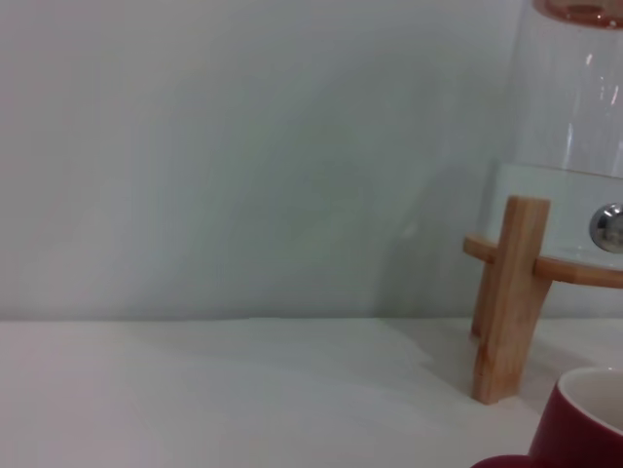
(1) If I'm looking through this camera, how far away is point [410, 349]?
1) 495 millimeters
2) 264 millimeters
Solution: 1) 495 millimeters
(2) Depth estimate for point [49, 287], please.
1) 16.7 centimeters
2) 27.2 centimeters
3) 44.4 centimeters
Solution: 3) 44.4 centimeters
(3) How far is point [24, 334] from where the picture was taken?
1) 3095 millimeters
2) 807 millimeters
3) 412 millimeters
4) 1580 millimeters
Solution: 3) 412 millimeters
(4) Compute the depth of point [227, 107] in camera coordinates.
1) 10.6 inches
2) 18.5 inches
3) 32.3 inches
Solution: 2) 18.5 inches
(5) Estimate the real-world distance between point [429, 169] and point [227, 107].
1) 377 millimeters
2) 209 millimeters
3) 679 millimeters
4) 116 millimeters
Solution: 2) 209 millimeters
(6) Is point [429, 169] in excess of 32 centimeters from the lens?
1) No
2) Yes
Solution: 2) Yes
